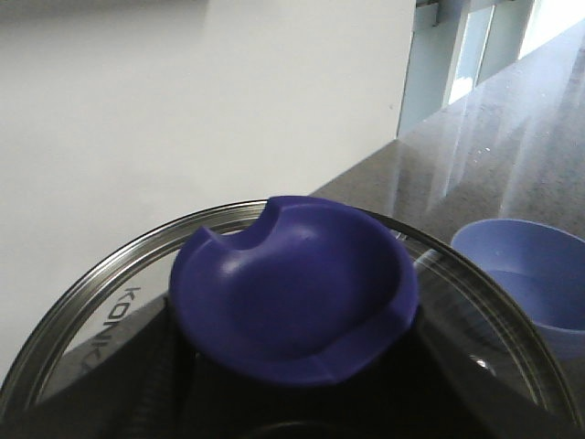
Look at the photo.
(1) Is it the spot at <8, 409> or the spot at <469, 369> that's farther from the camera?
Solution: The spot at <8, 409>.
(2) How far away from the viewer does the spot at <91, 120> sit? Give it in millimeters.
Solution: 326 mm.
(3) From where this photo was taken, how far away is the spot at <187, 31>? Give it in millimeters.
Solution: 364 mm.
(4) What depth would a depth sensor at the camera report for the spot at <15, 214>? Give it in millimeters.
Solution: 308 mm.
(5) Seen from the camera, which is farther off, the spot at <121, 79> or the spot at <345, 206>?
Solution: The spot at <121, 79>.
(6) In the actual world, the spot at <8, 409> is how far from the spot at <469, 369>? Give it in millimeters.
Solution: 134 mm.
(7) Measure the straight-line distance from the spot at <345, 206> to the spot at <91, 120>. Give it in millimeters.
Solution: 264 mm.
